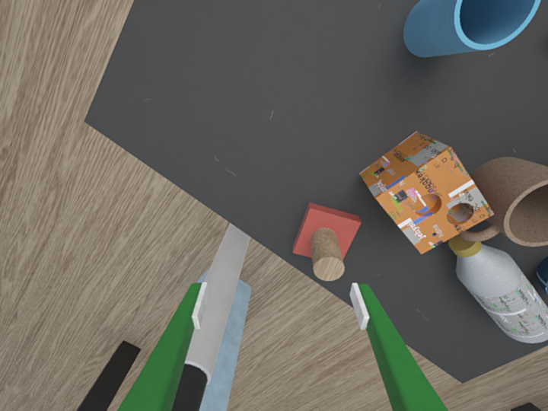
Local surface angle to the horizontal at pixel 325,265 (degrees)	0
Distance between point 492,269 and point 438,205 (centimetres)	12.8
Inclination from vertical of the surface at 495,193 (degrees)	1
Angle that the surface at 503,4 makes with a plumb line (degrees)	0
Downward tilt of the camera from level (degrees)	63
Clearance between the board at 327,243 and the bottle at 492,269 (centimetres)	11.0
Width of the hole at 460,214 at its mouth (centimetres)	2.5
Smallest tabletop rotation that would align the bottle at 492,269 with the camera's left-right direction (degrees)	46
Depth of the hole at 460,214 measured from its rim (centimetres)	2.1
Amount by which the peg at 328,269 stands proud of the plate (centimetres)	6.1
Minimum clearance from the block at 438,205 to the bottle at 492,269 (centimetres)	5.0
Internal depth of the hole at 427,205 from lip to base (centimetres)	1.0
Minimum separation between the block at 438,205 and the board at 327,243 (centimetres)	3.4
